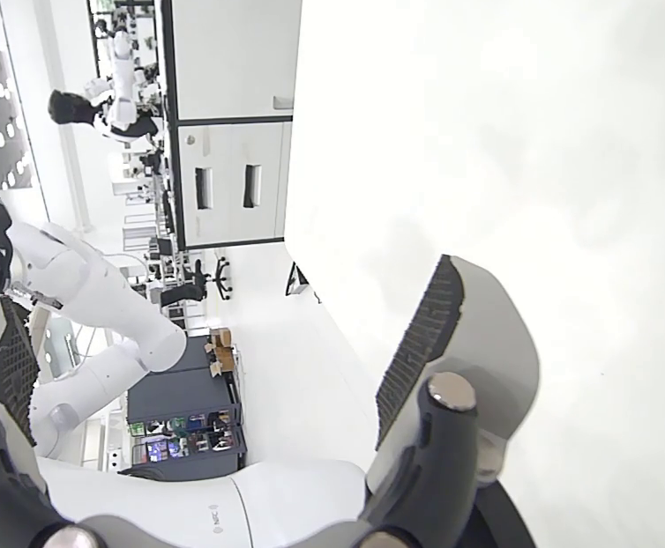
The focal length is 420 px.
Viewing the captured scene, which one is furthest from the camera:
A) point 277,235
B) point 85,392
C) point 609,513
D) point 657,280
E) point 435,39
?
point 277,235

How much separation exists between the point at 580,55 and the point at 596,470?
0.283 meters

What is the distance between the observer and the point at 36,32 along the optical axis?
5.217m

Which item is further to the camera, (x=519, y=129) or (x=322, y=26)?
(x=322, y=26)

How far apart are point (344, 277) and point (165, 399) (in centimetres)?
530.6

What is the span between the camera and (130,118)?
197.7 centimetres

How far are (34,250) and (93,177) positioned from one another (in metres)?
6.697

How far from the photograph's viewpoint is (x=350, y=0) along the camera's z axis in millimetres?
561

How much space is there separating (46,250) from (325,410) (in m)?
2.672

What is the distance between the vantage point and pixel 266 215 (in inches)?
48.22

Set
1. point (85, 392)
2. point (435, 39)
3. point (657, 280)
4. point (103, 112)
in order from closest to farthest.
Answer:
1. point (657, 280)
2. point (435, 39)
3. point (85, 392)
4. point (103, 112)

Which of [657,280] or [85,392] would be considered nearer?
[657,280]

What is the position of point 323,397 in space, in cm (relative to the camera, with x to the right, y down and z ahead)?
(-7.9, 86.1, 297.4)

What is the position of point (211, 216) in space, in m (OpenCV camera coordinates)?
(-0.342, -0.161, 1.150)

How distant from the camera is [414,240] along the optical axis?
0.499 m

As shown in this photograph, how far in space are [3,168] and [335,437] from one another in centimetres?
651.8

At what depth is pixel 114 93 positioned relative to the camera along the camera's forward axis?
1.950 m

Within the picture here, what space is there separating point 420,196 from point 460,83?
12.0cm

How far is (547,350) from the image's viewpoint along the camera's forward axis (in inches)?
14.04

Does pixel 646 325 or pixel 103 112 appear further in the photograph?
pixel 103 112

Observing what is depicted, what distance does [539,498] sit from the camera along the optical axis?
1.228ft

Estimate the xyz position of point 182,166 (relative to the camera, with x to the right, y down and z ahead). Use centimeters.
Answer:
(-38.5, -27.4, 103.2)

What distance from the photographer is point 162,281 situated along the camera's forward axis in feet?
20.155
